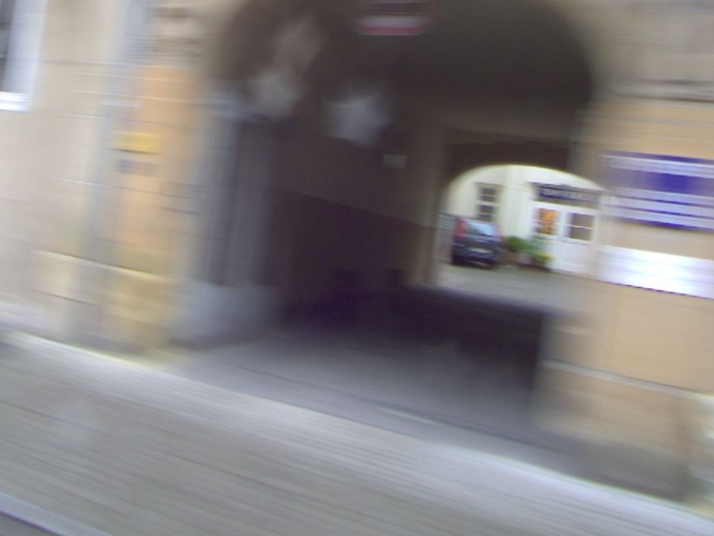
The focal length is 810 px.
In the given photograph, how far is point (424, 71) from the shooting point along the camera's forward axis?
12.4 metres

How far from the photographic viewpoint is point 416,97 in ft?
48.4

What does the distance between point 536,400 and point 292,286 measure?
402 cm

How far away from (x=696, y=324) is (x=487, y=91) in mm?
8632

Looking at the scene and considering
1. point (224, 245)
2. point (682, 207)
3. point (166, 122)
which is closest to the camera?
point (682, 207)

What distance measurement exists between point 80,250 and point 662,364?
14.1ft

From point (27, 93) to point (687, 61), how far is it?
17.4ft

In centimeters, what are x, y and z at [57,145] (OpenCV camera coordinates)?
(-268, -105, 691)

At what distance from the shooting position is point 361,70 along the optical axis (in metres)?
11.8

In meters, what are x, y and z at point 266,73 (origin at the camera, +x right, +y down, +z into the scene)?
(-0.99, -2.05, 8.78)

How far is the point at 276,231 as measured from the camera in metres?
8.43

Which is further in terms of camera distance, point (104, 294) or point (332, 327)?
point (332, 327)

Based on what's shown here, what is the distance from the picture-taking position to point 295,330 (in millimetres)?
8868

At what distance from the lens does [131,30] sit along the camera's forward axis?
6.38 metres

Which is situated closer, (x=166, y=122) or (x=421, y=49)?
(x=166, y=122)

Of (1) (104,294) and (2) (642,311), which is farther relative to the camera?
(1) (104,294)

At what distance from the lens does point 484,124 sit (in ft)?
55.4

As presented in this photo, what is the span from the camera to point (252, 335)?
8.11 meters

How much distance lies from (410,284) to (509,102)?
436 cm

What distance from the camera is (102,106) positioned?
21.1 feet

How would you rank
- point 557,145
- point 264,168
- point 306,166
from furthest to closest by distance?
point 557,145 > point 306,166 > point 264,168

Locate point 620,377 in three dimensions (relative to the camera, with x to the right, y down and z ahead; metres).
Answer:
(1.54, 0.62, 5.34)

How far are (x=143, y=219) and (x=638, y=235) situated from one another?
3.52 m
